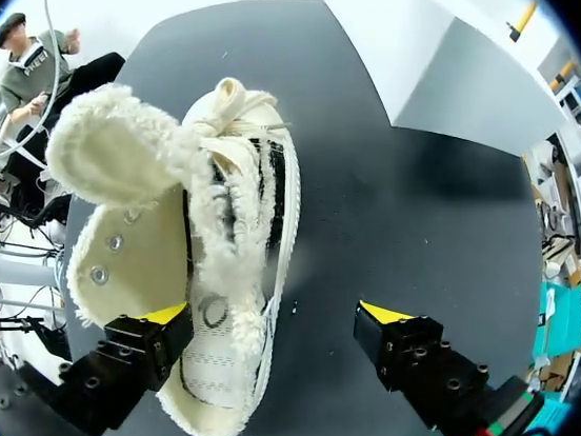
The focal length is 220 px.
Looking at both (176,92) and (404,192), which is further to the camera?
(176,92)

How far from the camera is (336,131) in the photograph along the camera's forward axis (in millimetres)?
194

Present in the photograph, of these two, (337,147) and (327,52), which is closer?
(337,147)

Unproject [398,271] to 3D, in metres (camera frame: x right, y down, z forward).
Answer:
(0.090, 0.043, 0.164)

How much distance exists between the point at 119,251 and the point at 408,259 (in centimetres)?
20.5

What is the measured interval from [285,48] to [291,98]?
0.10 metres

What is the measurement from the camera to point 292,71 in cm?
21.5

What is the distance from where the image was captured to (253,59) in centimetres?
22.2

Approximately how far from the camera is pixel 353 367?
144 mm

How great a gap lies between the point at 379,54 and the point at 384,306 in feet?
0.83

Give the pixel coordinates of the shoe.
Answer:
(223,284)

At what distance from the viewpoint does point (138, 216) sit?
0.323ft

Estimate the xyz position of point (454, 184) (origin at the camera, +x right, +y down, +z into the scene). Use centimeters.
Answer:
(17.4, -3.7, 18.6)

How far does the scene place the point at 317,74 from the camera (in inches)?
8.45

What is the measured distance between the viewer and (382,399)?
5.26 inches

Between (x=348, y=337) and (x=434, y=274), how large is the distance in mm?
95

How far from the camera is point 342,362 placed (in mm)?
145

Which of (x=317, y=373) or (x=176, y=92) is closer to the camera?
(x=317, y=373)
